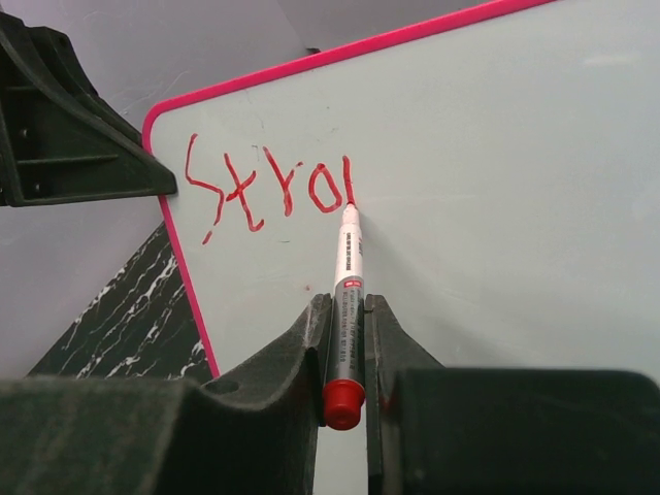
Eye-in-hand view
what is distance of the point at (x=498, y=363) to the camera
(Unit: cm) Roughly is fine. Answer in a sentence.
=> In camera coordinates, the point at (x=498, y=363) has a depth of 21cm.
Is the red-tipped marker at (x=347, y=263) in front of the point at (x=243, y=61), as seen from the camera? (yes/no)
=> Yes.
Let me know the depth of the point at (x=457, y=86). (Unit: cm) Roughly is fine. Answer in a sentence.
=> The distance between the lens and the point at (x=457, y=86) is 18cm.
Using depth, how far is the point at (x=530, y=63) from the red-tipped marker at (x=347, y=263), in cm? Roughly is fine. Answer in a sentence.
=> Going straight from the point at (x=530, y=63) to the red-tipped marker at (x=347, y=263) covers 10cm.
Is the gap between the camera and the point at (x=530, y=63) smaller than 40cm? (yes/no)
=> Yes.
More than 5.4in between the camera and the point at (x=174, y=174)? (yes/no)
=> Yes.
